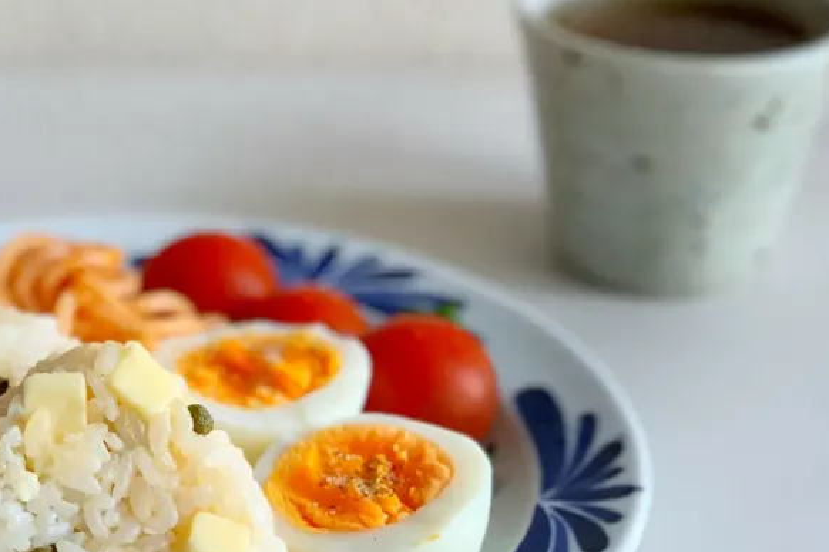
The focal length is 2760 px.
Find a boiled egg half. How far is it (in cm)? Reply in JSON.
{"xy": [378, 515], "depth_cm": 54.0}
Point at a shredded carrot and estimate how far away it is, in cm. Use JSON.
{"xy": [89, 290], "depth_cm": 62.8}
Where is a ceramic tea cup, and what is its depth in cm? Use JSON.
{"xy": [675, 108], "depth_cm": 66.8}
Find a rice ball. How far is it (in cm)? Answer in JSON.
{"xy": [103, 537], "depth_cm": 51.1}
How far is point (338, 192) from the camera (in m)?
0.766
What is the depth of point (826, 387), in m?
0.659
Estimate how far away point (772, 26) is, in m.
0.713
